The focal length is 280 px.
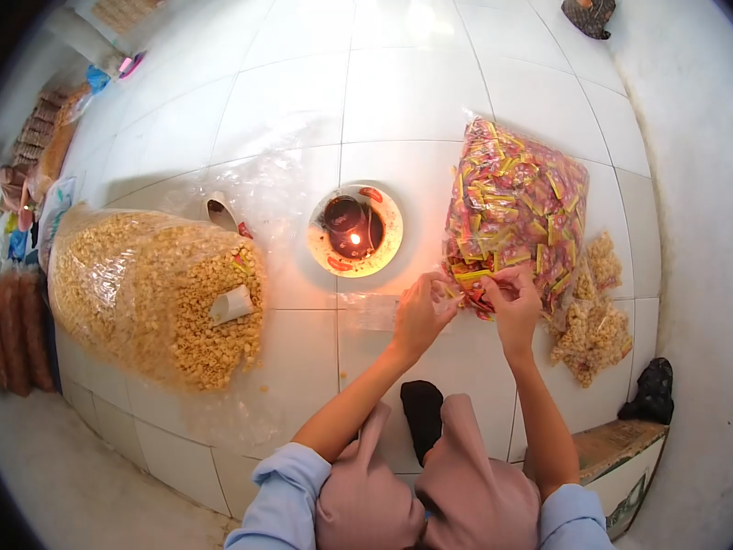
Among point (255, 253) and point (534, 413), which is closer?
point (534, 413)

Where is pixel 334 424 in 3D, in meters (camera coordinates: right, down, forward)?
(-0.041, 0.179, 0.303)

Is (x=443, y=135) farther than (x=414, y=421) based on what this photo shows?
Yes

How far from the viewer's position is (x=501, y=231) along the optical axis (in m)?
0.490

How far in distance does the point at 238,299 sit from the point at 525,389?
21.11 inches

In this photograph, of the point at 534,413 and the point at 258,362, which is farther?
the point at 258,362

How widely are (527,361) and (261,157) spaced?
65.8 centimetres

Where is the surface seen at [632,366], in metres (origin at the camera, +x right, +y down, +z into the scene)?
(0.734, 0.249, 0.480)

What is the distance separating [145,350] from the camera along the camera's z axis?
49.9 cm

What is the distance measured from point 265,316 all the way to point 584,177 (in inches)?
30.46

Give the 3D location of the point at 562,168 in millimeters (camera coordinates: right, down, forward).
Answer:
(397, -225, 443)

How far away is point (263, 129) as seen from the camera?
2.206ft

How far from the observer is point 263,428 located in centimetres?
56.8

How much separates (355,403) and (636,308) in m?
0.777

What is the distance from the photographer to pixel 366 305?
557mm

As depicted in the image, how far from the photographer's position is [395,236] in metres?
0.568

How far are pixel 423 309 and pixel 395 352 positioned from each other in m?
0.073

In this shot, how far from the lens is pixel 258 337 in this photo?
1.842ft

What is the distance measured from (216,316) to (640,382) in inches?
46.14

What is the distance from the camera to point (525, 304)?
11.71 inches

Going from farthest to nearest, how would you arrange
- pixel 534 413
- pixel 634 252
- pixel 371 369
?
pixel 634 252
pixel 371 369
pixel 534 413

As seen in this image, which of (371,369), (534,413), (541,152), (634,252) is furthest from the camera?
(634,252)

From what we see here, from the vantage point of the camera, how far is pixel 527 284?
30.5cm
